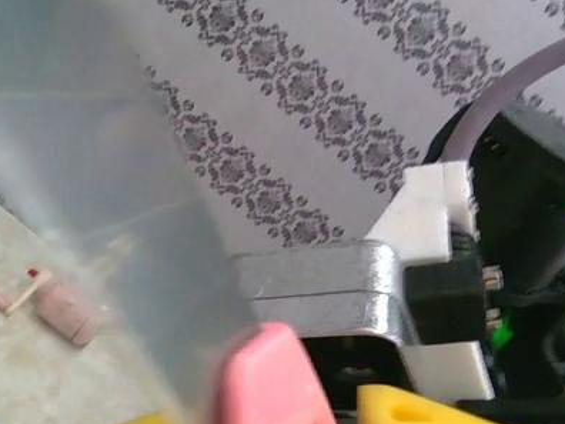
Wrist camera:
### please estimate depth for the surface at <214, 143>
Its depth is about 69.1 cm.

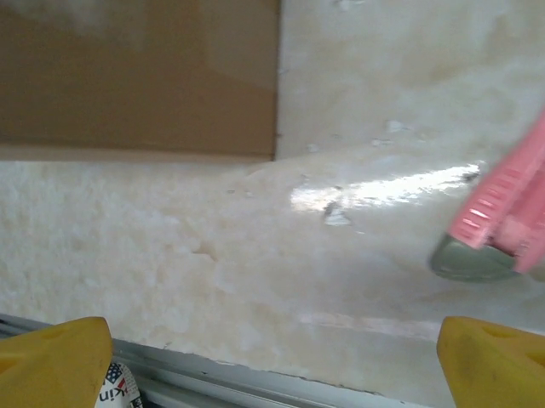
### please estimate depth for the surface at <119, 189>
Its depth is about 31.4 cm.

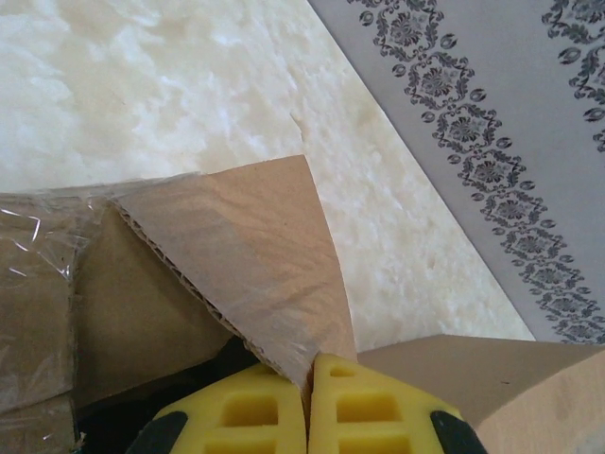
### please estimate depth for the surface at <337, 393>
Its depth is about 7.1 cm.

